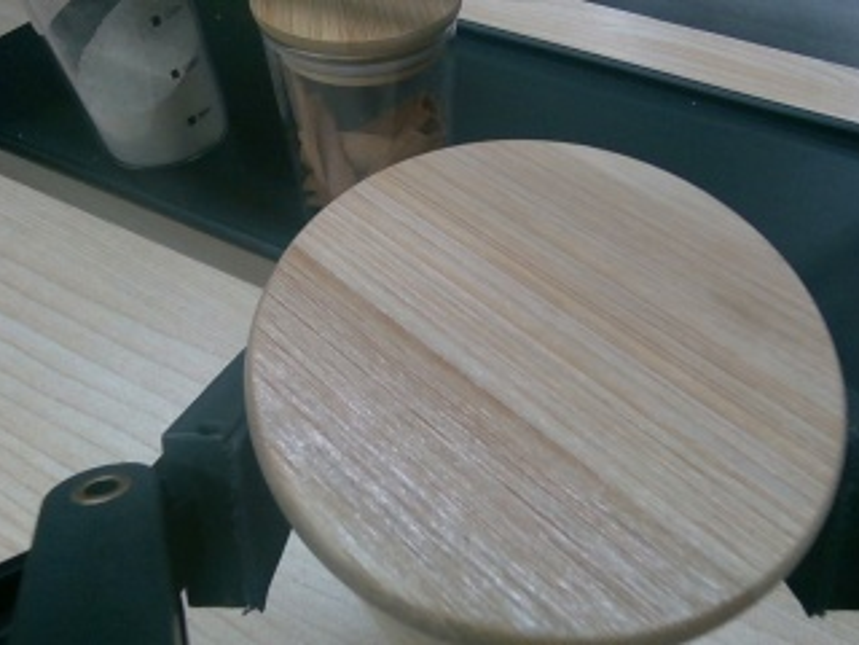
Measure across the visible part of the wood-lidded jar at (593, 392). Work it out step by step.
Actual size ≈ 7.0 cm
Edges: (248, 392), (844, 392)
Size in pixels = 844 − 248 = 596 px
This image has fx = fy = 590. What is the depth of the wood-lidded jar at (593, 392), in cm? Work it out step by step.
Distance = focal length × actual size / size in pixels = 590 × 7.0 / 596 = 6.9 cm
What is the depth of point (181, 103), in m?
0.230
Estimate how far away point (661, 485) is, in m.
0.062
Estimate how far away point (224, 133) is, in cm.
25.8
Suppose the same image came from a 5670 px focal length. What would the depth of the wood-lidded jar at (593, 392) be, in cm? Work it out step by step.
Distance = focal length × actual size / size in pixels = 5670 × 7.0 / 596 = 66.6 cm
